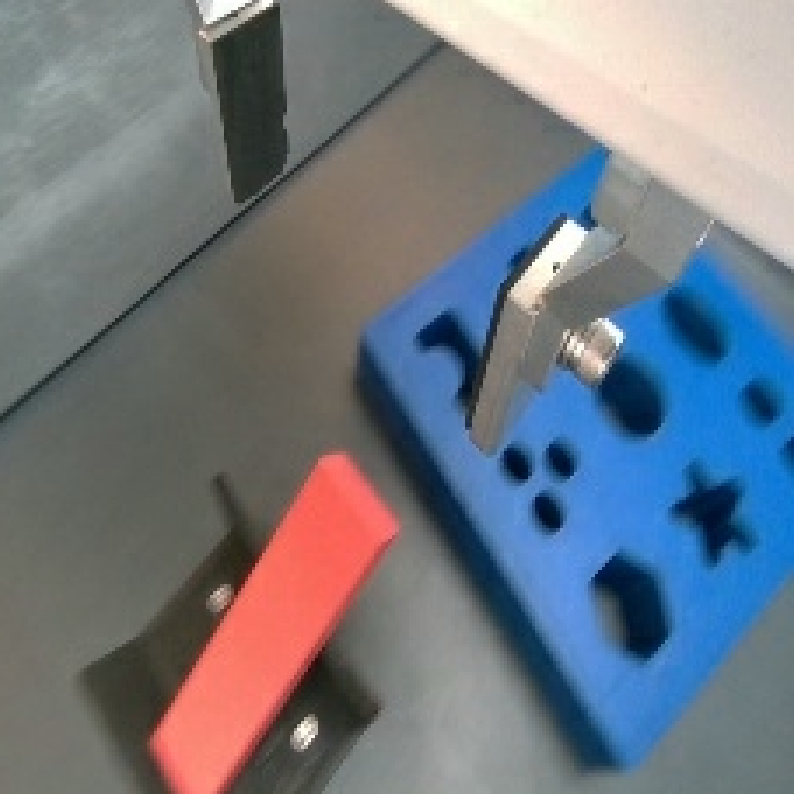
1. Hey, how wide's the red bar?
(A) 19.9 centimetres
(B) 9.4 centimetres
(C) 2.1 centimetres
(D) 4.4 centimetres
(D) 4.4 centimetres
